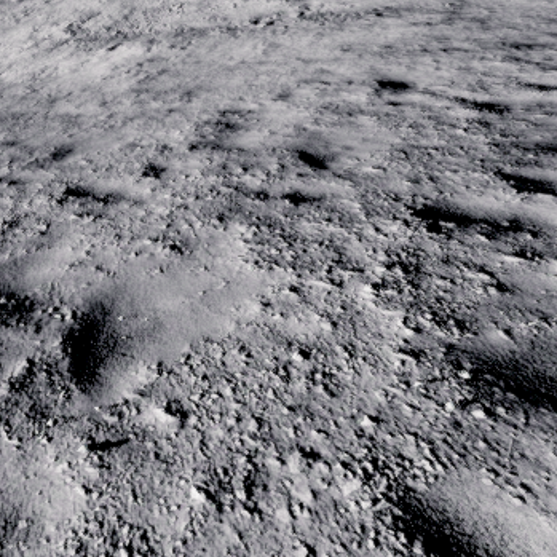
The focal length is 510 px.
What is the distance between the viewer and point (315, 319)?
10.9 feet

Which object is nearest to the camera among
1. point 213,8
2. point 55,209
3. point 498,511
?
point 498,511

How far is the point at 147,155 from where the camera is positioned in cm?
735

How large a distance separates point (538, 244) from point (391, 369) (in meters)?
1.86

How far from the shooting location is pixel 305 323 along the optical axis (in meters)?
3.30

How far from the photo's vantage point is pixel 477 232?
170 inches

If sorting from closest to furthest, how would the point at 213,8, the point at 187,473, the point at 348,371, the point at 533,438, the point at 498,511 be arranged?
1. the point at 498,511
2. the point at 187,473
3. the point at 533,438
4. the point at 348,371
5. the point at 213,8

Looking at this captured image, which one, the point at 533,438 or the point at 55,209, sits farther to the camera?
the point at 55,209

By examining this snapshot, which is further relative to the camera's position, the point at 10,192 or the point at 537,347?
the point at 10,192

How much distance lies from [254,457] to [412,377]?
98 centimetres

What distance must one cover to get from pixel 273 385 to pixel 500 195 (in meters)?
3.19

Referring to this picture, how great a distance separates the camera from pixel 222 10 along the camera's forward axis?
22.0 m

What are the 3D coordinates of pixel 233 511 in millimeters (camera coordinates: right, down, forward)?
(-188, 980, 2040)

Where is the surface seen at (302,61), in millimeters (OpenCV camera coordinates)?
(419, -4930, 12783)

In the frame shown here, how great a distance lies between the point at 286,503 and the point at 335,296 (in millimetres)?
1736

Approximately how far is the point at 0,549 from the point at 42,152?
757 centimetres

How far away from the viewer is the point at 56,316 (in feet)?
11.6

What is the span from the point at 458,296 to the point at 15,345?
2.94 m

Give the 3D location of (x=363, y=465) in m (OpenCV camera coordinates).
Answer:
(0.36, 0.83, 2.26)

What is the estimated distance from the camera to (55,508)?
204 centimetres

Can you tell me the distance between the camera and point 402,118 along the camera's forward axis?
25.5 ft

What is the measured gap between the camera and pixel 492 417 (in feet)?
8.26

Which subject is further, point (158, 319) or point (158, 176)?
point (158, 176)
